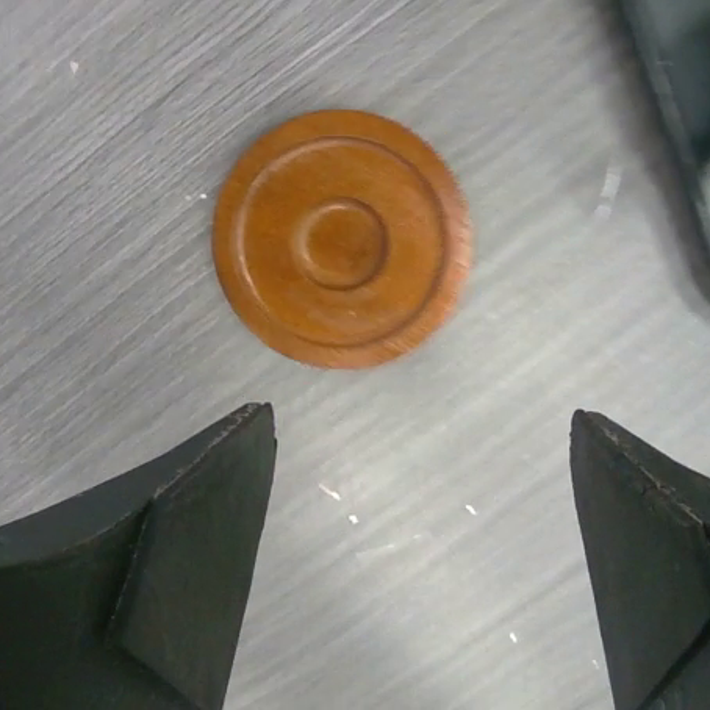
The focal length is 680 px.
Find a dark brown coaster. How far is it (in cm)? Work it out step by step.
Position in the image: (341, 241)
Edge pixels: (213, 239), (469, 239)
Span in the image = 469 - 213 = 256 px
Actual span ≈ 10.8 cm
Depth = focal length * actual span / span in the image = 680 * 10.8 / 256 = 28.7 cm
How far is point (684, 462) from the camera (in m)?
0.324
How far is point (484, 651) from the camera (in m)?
0.337
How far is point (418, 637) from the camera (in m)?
0.334
